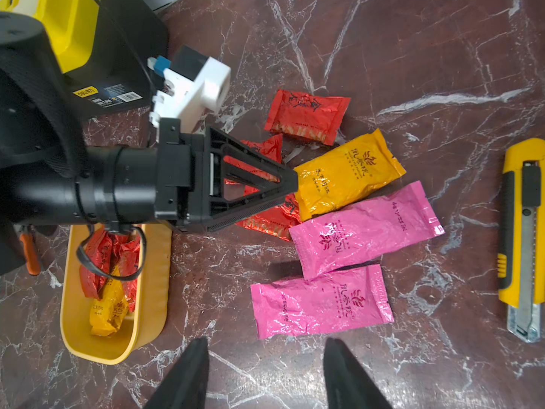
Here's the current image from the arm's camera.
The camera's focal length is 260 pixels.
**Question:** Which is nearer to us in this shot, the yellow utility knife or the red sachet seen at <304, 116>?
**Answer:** yellow utility knife

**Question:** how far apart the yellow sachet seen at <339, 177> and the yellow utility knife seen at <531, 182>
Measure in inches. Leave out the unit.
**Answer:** 6.2

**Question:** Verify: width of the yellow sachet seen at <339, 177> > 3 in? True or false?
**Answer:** False

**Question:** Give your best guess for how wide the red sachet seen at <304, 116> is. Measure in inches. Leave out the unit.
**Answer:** 2.0

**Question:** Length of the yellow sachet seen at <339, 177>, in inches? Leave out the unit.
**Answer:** 4.2

